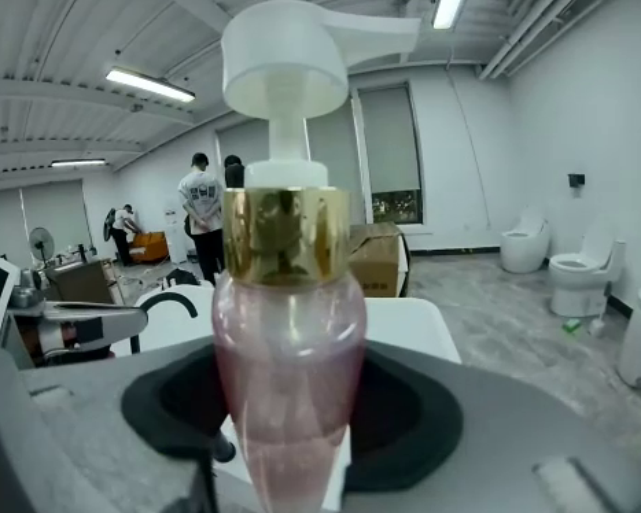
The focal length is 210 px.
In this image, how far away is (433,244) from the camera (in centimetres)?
306.0

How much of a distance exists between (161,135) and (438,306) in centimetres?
560.8

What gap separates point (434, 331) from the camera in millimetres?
687

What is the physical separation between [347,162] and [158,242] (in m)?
4.367

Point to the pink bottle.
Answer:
(286,338)

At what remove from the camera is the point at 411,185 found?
2.995 meters

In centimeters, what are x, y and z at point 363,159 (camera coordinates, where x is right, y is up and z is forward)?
(67.5, 144.8, 293.9)

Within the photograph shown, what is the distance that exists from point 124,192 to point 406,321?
7189 millimetres

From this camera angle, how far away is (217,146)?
11.017ft

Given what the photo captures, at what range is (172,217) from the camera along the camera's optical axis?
3.639 meters

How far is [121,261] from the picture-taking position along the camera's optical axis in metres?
3.961

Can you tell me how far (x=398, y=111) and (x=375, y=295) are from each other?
2.749 metres

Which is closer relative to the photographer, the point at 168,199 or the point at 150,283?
the point at 150,283

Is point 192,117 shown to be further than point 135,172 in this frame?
No

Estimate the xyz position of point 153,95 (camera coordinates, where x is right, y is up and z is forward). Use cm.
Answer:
(-242.5, 236.3, 190.4)

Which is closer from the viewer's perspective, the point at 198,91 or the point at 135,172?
the point at 198,91

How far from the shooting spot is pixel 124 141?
293.8 cm

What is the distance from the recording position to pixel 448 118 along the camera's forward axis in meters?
2.432
